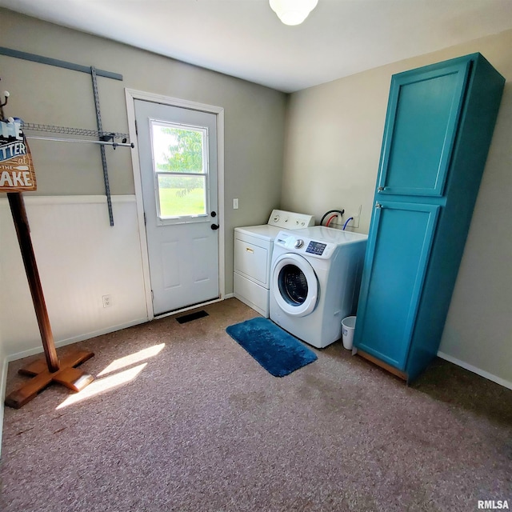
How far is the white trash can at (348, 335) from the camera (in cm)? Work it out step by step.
Endpoints: (349, 316), (345, 349)
Actual size ≈ 28.5 cm
Size in pixels = √((349 - 345)² + (349 - 316)²) = 33 px
Focal length ≈ 260 px
Distance = focal length · actual size / size in pixels = 260 · 28.5 / 33 = 224.5 cm
